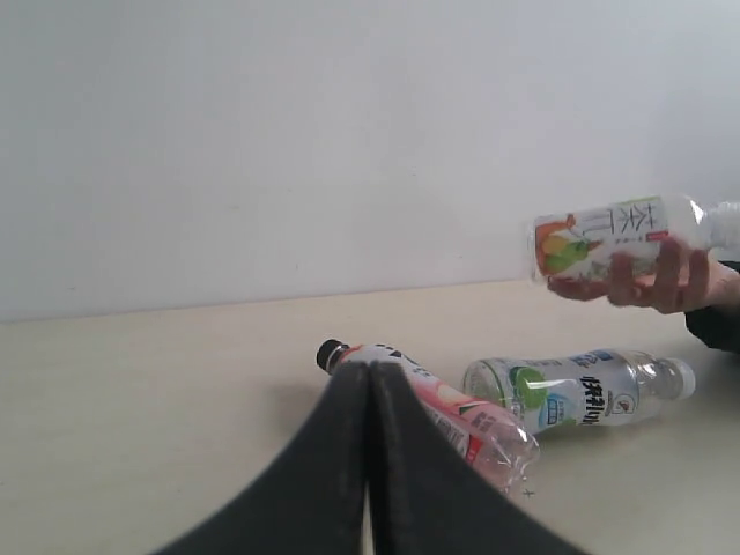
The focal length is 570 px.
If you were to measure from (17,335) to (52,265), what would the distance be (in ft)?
0.259

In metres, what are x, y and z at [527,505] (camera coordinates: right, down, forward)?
(0.119, 0.189, 0.427)

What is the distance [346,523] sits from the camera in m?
0.064

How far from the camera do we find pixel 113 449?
1.460 feet

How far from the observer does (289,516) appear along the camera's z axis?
0.065 metres

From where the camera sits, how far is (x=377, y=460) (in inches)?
3.59

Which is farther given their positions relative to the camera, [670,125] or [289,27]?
[670,125]

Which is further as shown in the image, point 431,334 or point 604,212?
point 431,334

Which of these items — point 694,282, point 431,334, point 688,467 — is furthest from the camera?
point 431,334

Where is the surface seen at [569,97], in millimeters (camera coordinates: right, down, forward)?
(281, -215, 798)

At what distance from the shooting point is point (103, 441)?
1.485 feet

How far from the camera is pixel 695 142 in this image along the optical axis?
3.031 ft

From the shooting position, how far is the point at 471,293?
2.653 feet

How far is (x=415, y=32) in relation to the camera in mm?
679

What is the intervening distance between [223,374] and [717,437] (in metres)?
0.466

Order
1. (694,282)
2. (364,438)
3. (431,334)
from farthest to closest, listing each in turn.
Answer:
(431,334)
(694,282)
(364,438)

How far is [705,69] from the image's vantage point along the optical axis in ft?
2.876

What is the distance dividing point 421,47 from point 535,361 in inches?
15.60

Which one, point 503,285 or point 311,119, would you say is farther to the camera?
point 503,285

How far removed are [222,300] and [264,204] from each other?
131 mm

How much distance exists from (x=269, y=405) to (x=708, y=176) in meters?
0.842

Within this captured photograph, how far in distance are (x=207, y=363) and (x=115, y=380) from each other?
0.278 ft

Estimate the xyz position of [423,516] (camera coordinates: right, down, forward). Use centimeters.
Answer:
(0.6, 3.0, 6.6)
